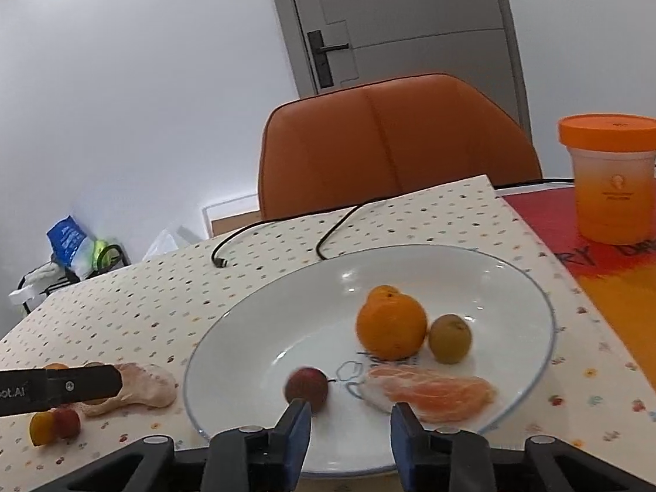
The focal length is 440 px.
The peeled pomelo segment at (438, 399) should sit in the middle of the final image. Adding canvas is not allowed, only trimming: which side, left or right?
left
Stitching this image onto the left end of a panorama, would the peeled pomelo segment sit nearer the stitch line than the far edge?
yes
